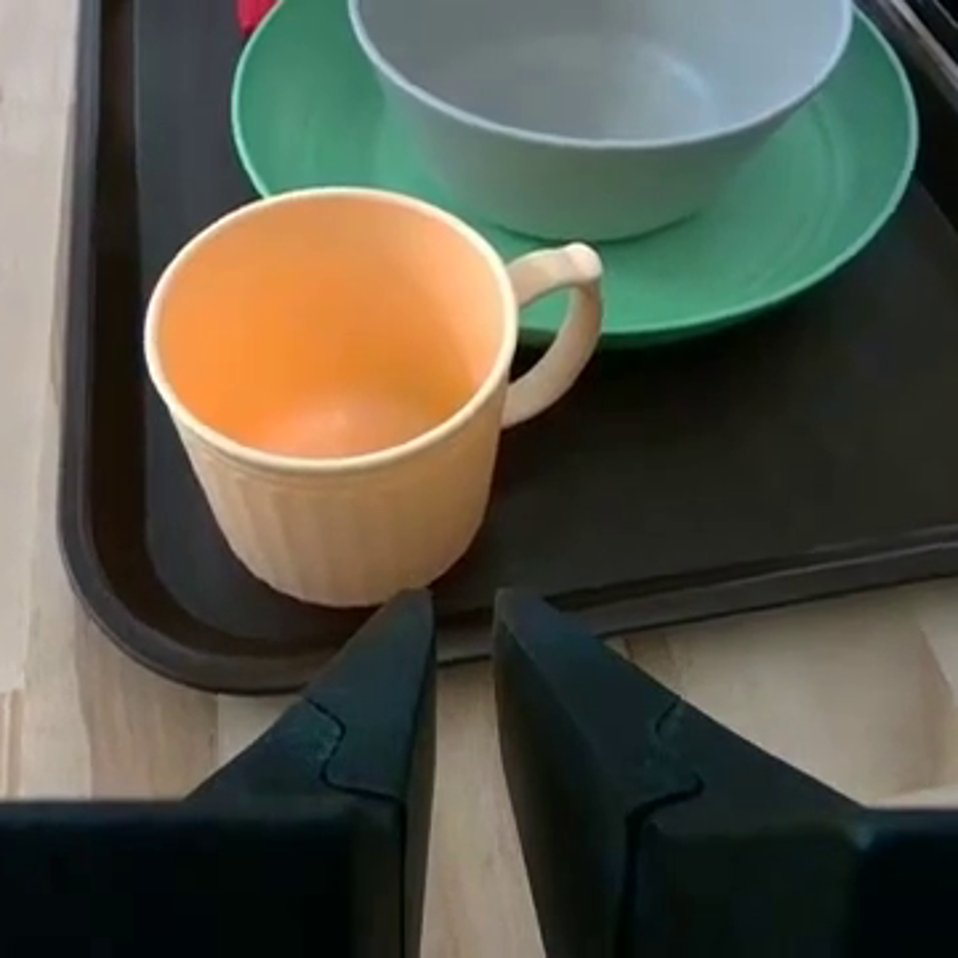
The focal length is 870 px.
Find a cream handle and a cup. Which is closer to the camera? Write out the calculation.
Cream handle: pixel (544, 270), depth ~ 21.9 cm
Cup: pixel (331, 315), depth ~ 24.1 cm
Depths: 21.9 < 24.1
Answer: cream handle
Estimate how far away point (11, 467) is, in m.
0.287
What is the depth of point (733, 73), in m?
0.318
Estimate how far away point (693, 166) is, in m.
0.262
